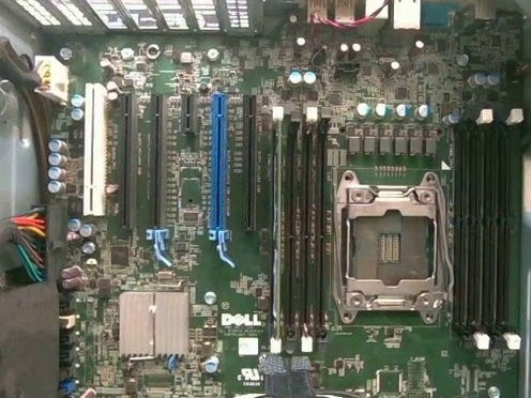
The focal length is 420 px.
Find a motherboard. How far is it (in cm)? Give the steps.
Location: (261, 189)
Endpoints: (69, 220), (517, 223)
Span in the image = √((517 - 69)² + (223 - 220)²) = 448 px
Real span ≈ 30.5 cm
Depth = focal length · real span / span in the image = 420 · 30.5 / 448 = 28.6 cm
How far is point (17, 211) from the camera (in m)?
0.26
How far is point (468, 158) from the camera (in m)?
0.29
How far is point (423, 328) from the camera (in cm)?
28.9
